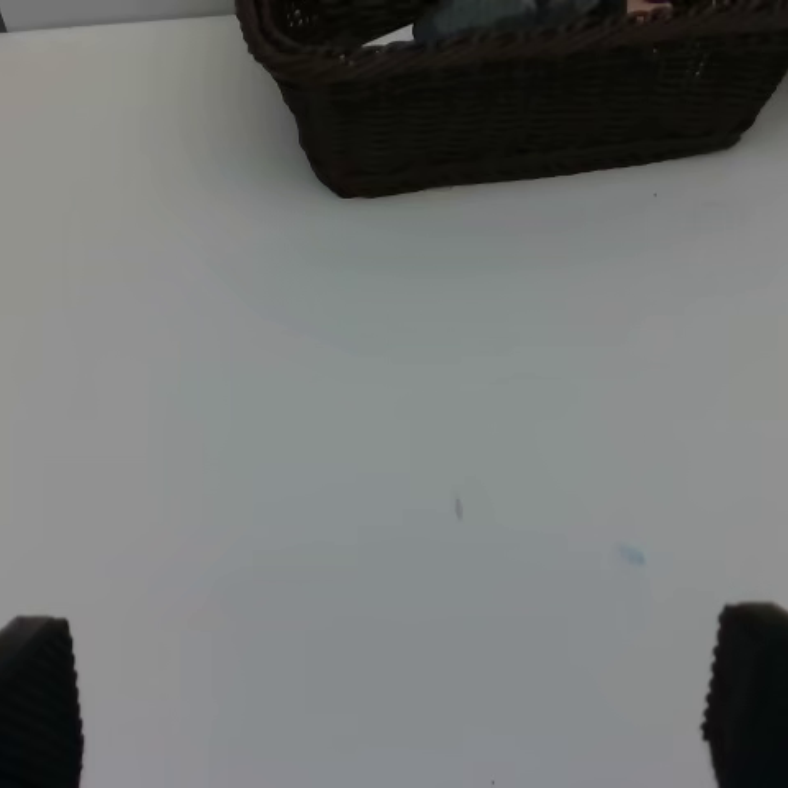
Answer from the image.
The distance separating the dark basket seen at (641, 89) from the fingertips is 38.5 centimetres.
